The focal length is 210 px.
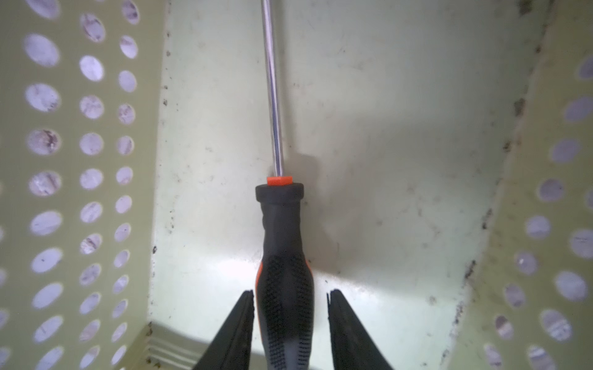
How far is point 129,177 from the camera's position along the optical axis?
11.2cm

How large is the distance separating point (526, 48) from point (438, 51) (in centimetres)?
3.7

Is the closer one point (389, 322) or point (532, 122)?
point (532, 122)

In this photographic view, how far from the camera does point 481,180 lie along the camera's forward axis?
10.5 cm

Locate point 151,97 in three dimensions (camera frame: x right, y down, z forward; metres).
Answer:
(-0.078, -0.045, 0.117)

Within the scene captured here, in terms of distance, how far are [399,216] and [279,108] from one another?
86 mm

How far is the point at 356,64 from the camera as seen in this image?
0.348 feet

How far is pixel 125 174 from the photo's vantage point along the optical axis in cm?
11.0

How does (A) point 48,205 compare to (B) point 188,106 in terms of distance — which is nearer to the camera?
(A) point 48,205

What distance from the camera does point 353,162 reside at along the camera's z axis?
0.112 meters

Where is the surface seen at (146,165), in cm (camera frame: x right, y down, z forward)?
(-8.4, -0.9, 12.1)

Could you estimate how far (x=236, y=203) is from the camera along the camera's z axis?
125mm

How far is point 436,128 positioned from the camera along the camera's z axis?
0.105 meters

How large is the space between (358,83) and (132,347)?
8.07 inches

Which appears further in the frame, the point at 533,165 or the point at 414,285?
the point at 414,285

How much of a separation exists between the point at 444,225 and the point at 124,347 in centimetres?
20.0

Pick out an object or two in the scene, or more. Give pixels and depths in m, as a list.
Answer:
- screwdriver (284, 281): 0.096 m
- pale yellow-green bin (80, 160): 0.089 m

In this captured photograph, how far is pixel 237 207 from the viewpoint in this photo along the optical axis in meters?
0.125
